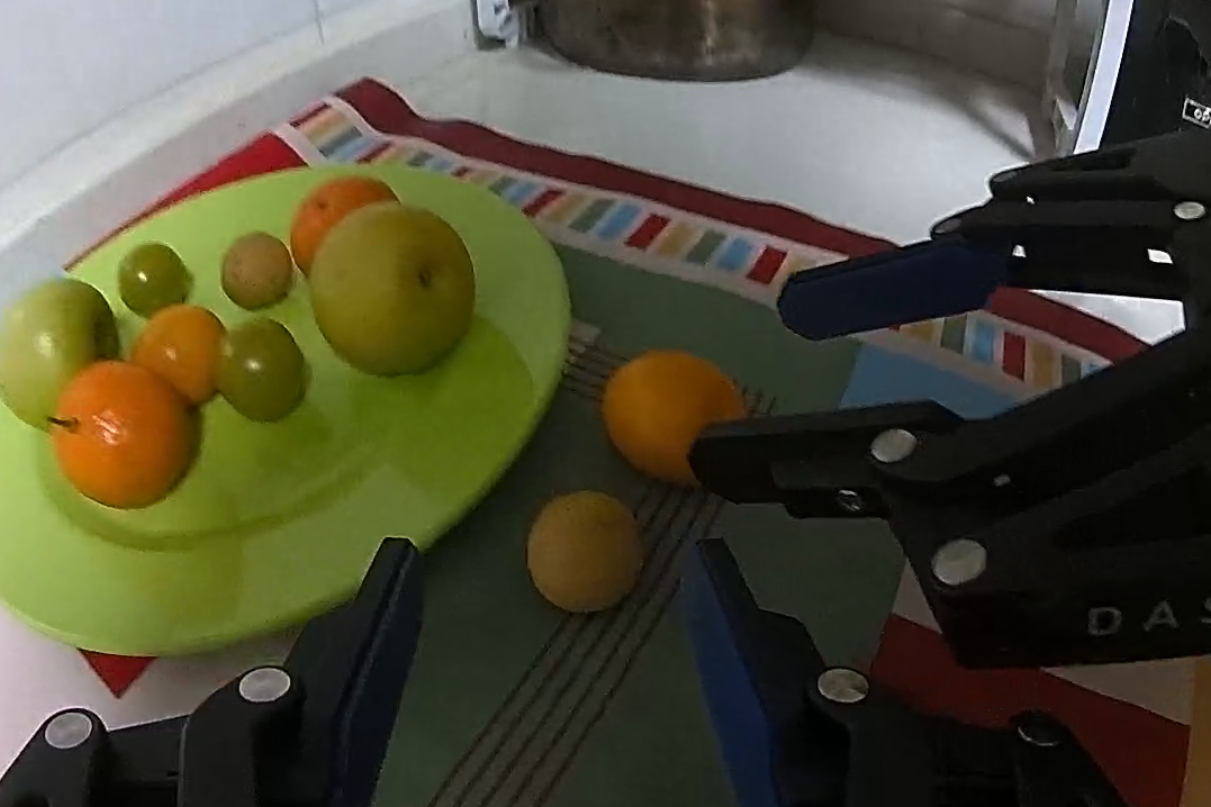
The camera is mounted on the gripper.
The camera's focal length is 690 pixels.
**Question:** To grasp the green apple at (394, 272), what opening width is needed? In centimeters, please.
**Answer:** Something like 4.6 cm.

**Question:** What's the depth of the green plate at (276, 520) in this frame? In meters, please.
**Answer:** The green plate at (276, 520) sits about 0.164 m away.

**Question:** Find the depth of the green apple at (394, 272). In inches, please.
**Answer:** It's about 7.1 in away.

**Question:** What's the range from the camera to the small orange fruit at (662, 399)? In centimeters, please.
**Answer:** 16.5 cm.

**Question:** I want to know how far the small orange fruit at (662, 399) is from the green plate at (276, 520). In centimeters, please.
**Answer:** Close to 10.2 cm.

